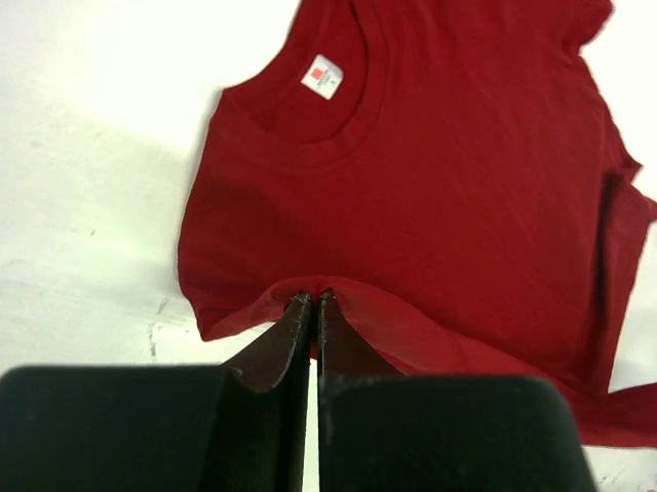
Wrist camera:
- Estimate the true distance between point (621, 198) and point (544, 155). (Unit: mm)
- 131 millimetres
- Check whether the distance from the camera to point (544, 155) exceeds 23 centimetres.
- yes
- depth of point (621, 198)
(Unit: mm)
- 456 millimetres
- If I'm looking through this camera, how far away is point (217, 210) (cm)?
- 29 centimetres
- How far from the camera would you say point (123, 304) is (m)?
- 0.27 metres
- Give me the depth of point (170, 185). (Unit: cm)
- 28 centimetres
